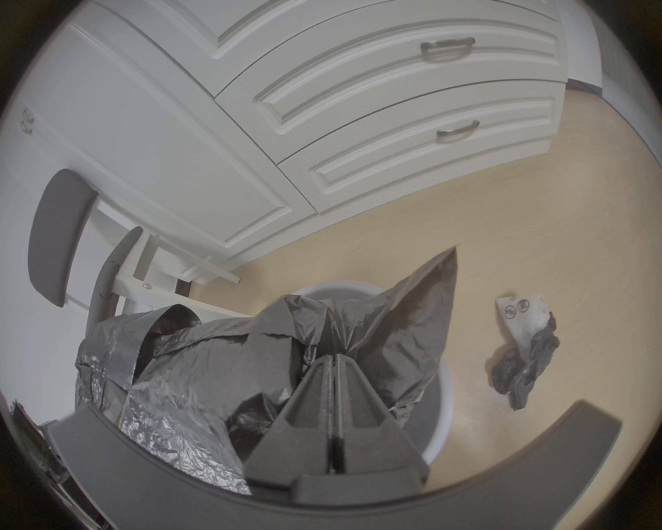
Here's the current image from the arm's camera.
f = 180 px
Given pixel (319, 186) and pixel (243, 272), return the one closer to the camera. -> Pixel (319, 186) is closer to the camera.
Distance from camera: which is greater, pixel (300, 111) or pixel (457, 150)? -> Looks like pixel (457, 150).
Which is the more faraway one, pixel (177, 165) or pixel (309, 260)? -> Pixel (309, 260) sits farther back.
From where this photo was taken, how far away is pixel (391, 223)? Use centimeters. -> Approximately 46.4 cm.
